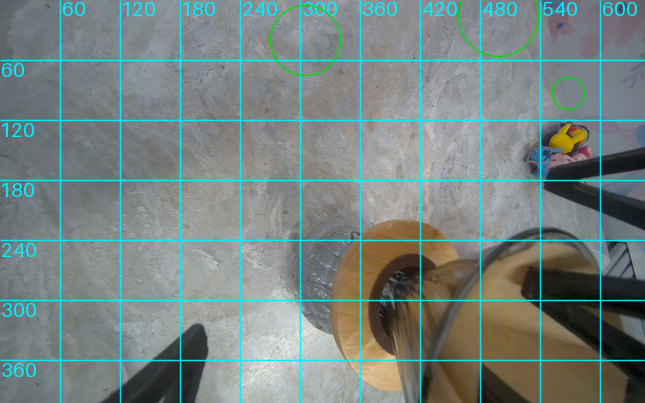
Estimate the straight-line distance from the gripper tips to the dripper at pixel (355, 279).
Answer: 4.5 cm
